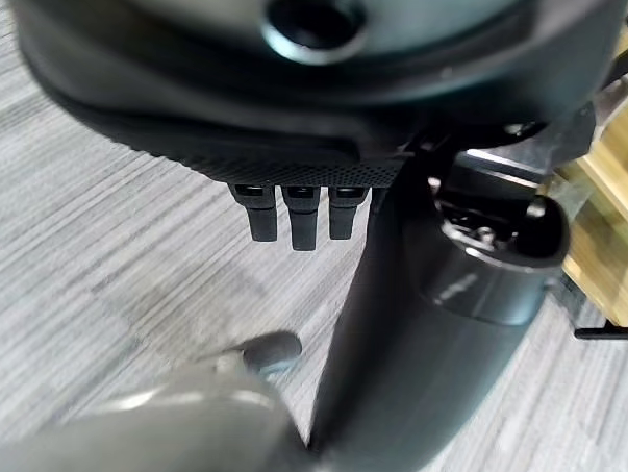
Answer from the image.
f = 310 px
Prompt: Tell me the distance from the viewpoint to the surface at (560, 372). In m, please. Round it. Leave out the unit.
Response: 0.71

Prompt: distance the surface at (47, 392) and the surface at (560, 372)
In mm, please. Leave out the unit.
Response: 1005

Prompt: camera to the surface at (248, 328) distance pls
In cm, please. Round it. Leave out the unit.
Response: 54

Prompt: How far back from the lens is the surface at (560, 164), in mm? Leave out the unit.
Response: 55

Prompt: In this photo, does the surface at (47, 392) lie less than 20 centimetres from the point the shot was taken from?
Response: No.

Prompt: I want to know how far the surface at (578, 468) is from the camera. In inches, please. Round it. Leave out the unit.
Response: 26

